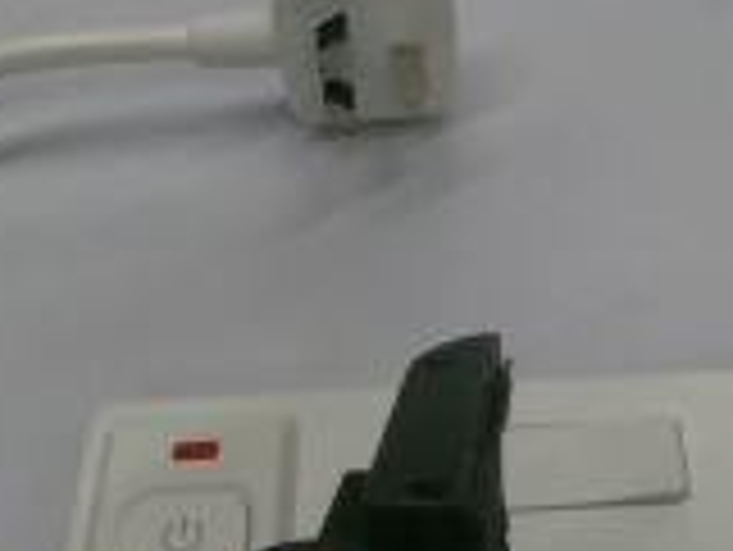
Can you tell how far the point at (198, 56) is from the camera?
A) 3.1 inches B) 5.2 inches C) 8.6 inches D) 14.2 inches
C)
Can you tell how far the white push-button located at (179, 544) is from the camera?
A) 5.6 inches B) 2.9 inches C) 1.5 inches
A)
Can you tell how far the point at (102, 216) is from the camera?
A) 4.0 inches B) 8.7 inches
B)
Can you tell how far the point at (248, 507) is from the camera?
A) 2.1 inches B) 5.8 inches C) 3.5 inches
B)
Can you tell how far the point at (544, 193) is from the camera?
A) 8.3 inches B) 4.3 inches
A)
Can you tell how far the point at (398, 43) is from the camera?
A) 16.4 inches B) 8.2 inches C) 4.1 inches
B)
